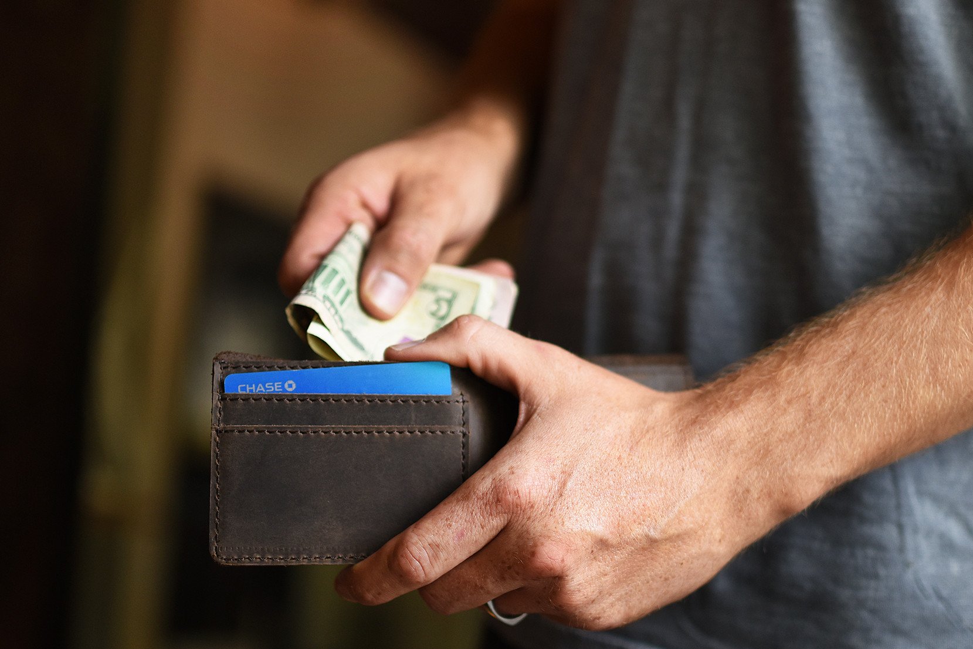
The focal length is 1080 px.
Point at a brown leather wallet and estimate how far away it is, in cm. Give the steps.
Position in the image: (353, 459)
Opposite edges: (209, 496), (688, 373)
Size in pixels = sqrt((688 - 209)^2 + (496 - 373)^2) = 495 px
Actual size: about 17.8 cm
Distance = focal length * actual size / size in pixels = 1080 * 17.8 / 495 = 38.8 cm
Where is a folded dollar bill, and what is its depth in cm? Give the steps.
Position in the image: (413, 321)
Opposite edges: (288, 309), (516, 295)
Size in pixels = sqrt((516 - 288)^2 + (309 - 295)^2) = 228 px
Actual size: about 9.9 cm
Distance = focal length * actual size / size in pixels = 1080 * 9.9 / 228 = 46.9 cm
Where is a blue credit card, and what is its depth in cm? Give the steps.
Position in the image: (349, 379)
Opposite edges: (225, 384), (448, 377)
Size in pixels = sqrt((448 - 225)^2 + (384 - 377)^2) = 223 px
Actual size: about 8.1 cm
Distance = focal length * actual size / size in pixels = 1080 * 8.1 / 223 = 39.2 cm
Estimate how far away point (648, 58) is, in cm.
52.9
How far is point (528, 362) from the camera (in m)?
0.389
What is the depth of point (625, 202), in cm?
52.1
